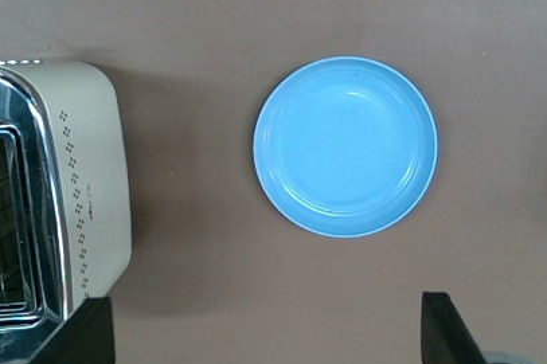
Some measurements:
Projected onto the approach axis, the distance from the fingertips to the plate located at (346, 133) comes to 415 mm.
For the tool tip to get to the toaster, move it 204 mm left, 23 mm up and 232 mm forward.
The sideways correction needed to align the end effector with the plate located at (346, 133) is 56 mm right.
